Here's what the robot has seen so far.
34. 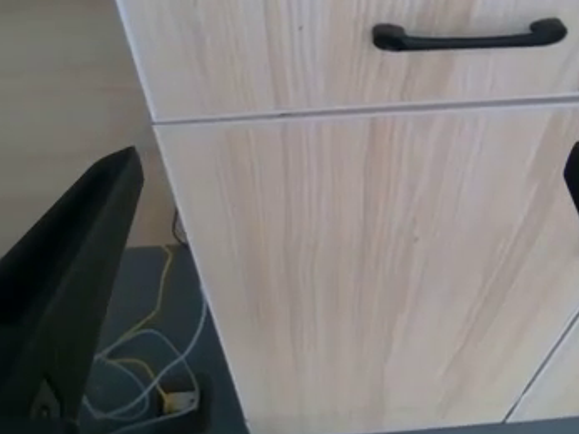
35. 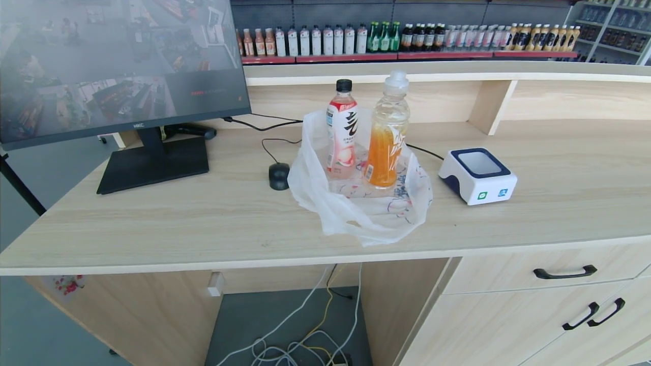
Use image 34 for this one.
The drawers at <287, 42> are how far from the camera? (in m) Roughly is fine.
About 0.37 m

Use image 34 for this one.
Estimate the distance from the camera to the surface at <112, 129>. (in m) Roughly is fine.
About 1.09 m

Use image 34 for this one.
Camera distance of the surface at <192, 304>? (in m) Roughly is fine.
About 1.22 m

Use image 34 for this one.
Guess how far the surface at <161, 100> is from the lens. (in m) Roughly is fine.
About 0.40 m

